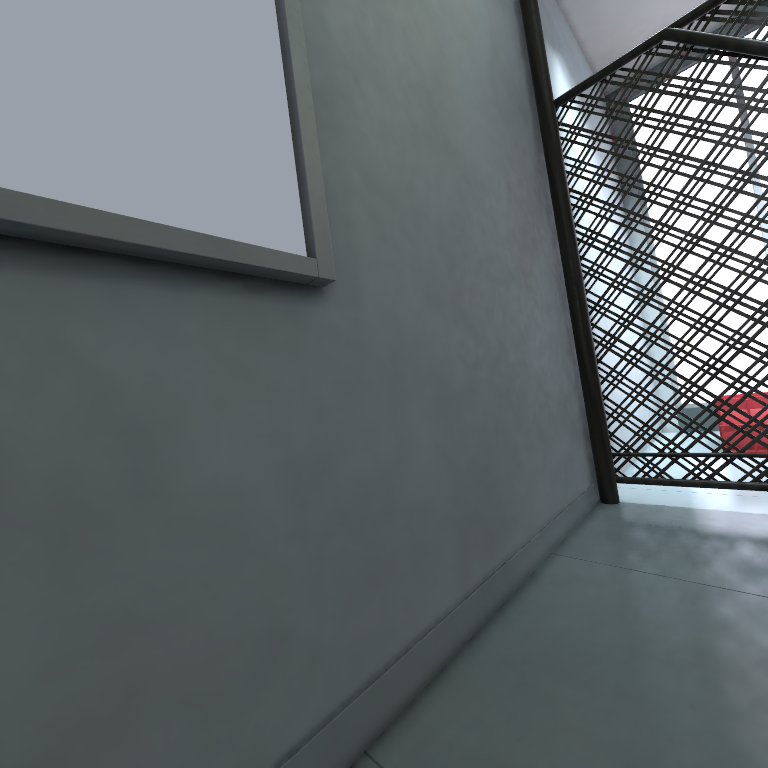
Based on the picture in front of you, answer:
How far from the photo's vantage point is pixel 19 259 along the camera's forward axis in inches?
15.86

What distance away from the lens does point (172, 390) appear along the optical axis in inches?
19.44

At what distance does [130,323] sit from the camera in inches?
18.48

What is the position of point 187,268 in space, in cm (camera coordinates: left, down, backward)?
(28.7, -16.9, -52.8)

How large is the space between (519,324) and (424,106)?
29.73 inches

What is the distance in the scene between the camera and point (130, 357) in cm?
46.5

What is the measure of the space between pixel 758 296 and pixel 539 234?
97.13 inches

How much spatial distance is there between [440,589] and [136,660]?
601mm

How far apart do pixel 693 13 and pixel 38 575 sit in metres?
2.431

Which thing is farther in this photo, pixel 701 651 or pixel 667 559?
pixel 667 559

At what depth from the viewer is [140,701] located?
427 mm

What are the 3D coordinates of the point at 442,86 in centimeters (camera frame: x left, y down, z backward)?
(-18.6, -94.6, -115.0)

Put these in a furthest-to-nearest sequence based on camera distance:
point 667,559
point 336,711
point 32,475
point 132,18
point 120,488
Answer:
1. point 667,559
2. point 336,711
3. point 132,18
4. point 120,488
5. point 32,475

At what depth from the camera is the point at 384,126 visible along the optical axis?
908 mm

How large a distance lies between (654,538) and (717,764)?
84.9 cm

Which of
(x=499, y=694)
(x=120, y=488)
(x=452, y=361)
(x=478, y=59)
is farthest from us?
(x=478, y=59)

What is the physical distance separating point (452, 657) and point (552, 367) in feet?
3.671

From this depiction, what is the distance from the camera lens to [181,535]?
479 millimetres

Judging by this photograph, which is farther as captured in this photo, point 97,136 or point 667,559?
point 667,559

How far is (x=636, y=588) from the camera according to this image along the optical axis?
98.3cm

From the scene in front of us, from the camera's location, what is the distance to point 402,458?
0.798 m

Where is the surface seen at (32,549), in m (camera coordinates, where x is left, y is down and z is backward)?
(0.370, 0.174, -0.381)

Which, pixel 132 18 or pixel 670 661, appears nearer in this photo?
pixel 132 18
